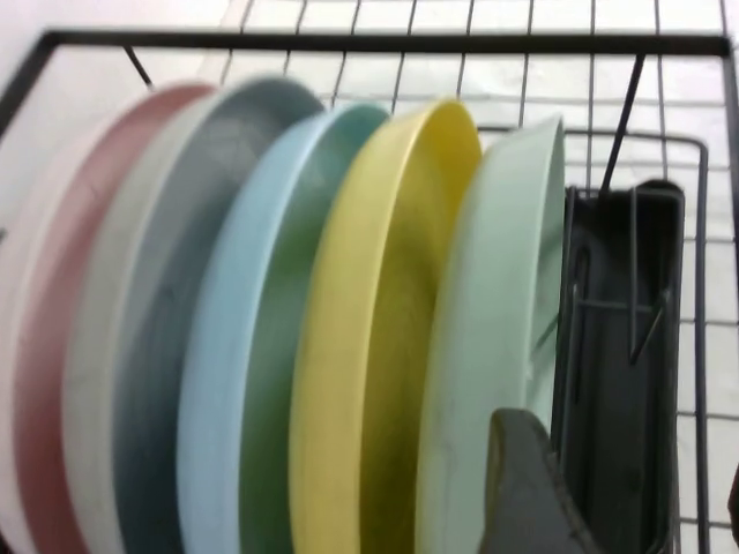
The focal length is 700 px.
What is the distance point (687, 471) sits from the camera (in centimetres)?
31.2

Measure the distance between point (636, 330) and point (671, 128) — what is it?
0.493ft

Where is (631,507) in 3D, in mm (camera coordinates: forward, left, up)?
(301, -110, -95)

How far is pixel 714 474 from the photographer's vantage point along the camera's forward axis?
1.023 ft

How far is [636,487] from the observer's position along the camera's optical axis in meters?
0.306

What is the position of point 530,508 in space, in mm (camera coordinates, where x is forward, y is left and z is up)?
(83, -19, -27)

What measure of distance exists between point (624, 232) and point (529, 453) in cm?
30.3

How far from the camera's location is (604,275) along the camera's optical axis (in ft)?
1.186

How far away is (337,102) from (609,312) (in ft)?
0.767

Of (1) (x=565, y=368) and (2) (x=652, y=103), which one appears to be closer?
(1) (x=565, y=368)

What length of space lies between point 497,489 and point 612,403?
0.257m

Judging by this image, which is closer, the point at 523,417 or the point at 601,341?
the point at 523,417

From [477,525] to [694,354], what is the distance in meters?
0.253

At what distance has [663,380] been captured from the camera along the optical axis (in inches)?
13.03

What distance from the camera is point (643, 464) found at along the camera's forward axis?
31.1cm

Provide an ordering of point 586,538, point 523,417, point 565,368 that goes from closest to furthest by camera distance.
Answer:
point 586,538 < point 523,417 < point 565,368

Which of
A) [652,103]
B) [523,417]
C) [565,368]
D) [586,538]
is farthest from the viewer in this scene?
[652,103]

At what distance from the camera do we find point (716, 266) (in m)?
0.368

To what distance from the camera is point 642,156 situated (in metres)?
0.416

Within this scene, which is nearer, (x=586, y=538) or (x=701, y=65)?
(x=586, y=538)

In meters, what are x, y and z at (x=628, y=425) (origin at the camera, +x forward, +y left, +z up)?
(0.320, -0.116, -0.064)

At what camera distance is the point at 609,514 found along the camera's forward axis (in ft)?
0.982

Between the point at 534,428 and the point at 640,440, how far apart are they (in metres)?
0.238
